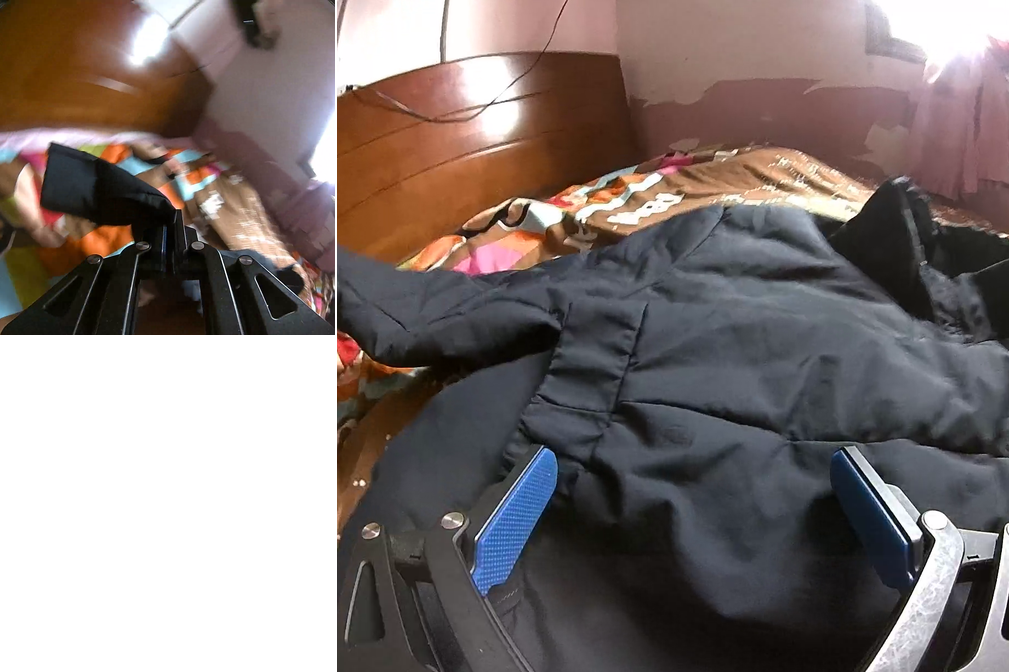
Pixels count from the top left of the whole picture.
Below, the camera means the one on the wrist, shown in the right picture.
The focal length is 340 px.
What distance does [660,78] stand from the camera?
953 millimetres

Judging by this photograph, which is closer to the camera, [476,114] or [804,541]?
[804,541]

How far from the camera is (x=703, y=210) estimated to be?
11.27 inches

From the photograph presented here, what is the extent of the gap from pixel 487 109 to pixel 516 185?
0.789ft

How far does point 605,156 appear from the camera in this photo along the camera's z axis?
1012 mm

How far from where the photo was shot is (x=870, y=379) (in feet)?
0.438

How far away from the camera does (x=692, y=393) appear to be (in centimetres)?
14.2

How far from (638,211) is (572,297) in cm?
40.1

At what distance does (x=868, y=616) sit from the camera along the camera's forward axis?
68mm

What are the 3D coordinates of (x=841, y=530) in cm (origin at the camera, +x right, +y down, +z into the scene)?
(5.7, 6.6, 9.1)

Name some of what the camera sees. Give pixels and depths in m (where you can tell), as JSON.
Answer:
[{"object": "large dark navy padded jacket", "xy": [755, 346], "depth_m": 0.159}, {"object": "brown wooden headboard", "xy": [424, 154]}]

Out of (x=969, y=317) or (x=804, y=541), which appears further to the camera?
(x=969, y=317)

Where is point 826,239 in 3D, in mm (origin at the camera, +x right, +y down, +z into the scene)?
(133, -87, 269)

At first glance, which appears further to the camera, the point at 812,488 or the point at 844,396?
the point at 844,396

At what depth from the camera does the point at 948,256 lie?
10.09 inches

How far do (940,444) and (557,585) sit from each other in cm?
16.6

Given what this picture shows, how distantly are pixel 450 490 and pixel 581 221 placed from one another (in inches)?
15.66

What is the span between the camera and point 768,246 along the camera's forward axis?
240mm
